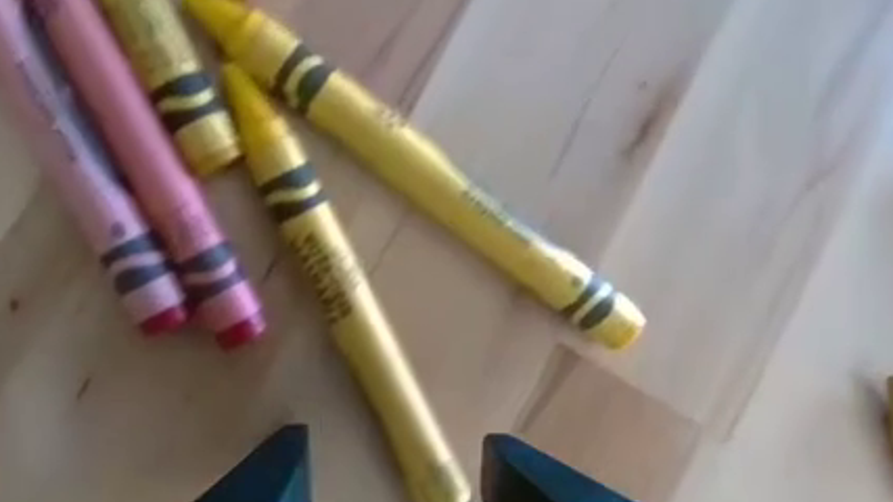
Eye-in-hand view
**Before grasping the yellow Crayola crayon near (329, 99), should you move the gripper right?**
No

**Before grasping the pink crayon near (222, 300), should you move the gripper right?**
No

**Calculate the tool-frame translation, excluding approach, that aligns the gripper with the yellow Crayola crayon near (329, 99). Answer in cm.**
1.4 centimeters to the left, 5.4 centimeters up.

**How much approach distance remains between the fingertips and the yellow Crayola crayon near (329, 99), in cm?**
Approx. 1.5 centimeters.

